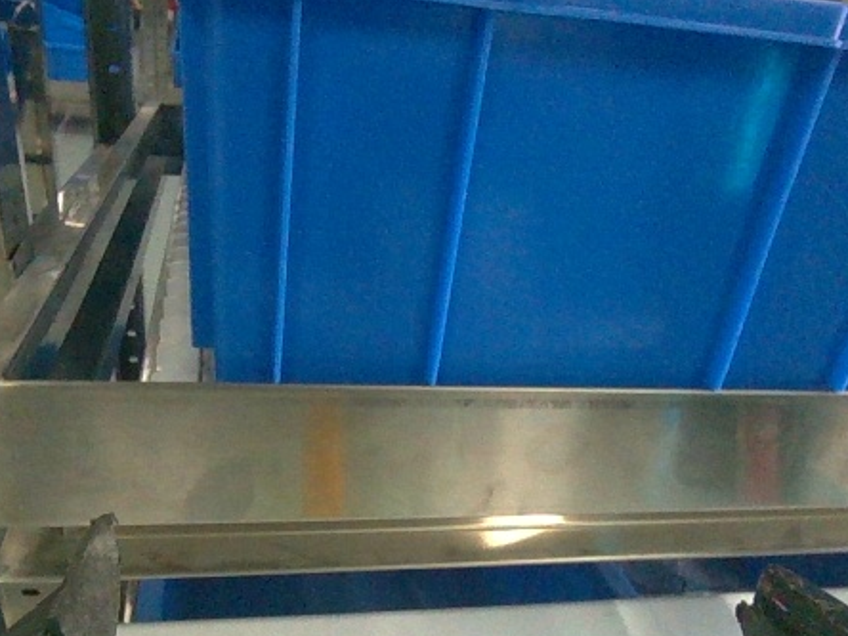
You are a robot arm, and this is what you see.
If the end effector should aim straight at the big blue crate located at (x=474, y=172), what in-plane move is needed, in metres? 0.037 m right, 0.008 m up
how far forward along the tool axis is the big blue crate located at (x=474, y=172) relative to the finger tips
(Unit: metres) 0.221 m
